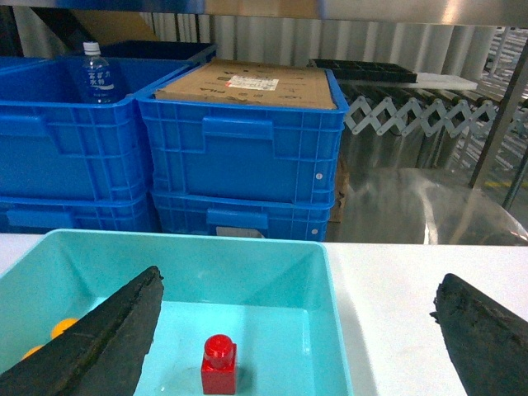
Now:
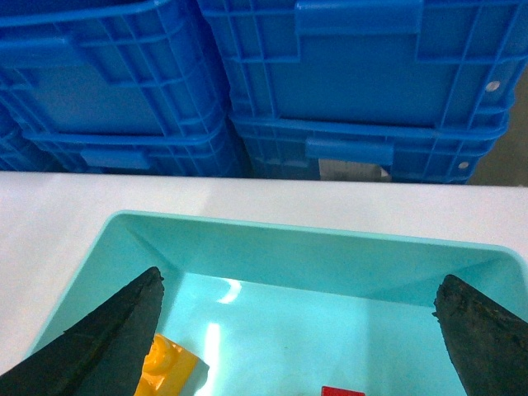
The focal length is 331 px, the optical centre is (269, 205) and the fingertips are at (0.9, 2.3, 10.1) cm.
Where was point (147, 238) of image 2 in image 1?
[74, 257]
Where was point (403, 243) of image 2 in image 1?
[263, 243]
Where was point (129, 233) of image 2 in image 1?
[60, 251]
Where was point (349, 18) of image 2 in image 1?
[234, 128]
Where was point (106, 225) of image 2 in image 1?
[40, 240]
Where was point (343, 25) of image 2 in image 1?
[230, 131]
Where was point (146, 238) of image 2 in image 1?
[73, 257]
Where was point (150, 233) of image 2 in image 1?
[79, 252]
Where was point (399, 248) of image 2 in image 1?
[260, 247]
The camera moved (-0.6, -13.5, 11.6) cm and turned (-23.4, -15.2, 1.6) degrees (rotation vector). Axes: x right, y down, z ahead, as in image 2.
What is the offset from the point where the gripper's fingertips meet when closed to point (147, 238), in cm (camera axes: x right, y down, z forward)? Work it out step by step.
In image 1: (74, 257)
Lens distortion: small
Without the rotation = (74, 257) rotated by (23.4, 15.2, -1.6) degrees = (177, 124)
Disparity in y = 124 - 238 = -114 px
Pixels from centre = 124 - 205 = -81 px
Depth = (focal length * move down - pixels from centre * move ahead) / disparity = (331 * (-13.5) - (-81) * 11.6) / (-114) = (-4468.5 - (-939.6)) / (-114) = -3528.9 / (-114) = 31.0 cm
Right of the camera = (x - centre x) * depth / focal length = (147 - 269) * 31.0 / 331 = -11.4 cm
Down from the camera = (y - centre y) * depth / focal length = (238 - 205) * 31.0 / 331 = 3.1 cm
Offset = (right, down, depth) - fingertips = (-11.4, 3.1, 31.0) - (0.9, 2.3, 10.1) = (-12.3, 0.8, 20.9) cm
Between the fingers? no
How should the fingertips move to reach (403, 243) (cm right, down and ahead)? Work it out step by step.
In image 1: (263, 243)
Lens distortion: small
Without the rotation = (263, 243) rotated by (23.4, 15.2, -1.6) degrees = (354, 102)
Disparity in y = 102 - 243 = -141 px
Pixels from centre = 102 - 205 = -103 px
Depth = (focal length * move down - pixels from centre * move ahead) / disparity = (331 * (-13.5) - (-103) * 11.6) / (-141) = (-4468.5 - (-1194.8)) / (-141) = -3273.7 / (-141) = 23.2 cm
Right of the camera = (x - centre x) * depth / focal length = (403 - 269) * 23.2 / 331 = 9.4 cm
Down from the camera = (y - centre y) * depth / focal length = (243 - 205) * 23.2 / 331 = 2.7 cm
Offset = (right, down, depth) - fingertips = (9.4, 2.7, 23.2) - (0.9, 2.3, 10.1) = (8.5, 0.4, 13.1) cm
Between the fingers? no
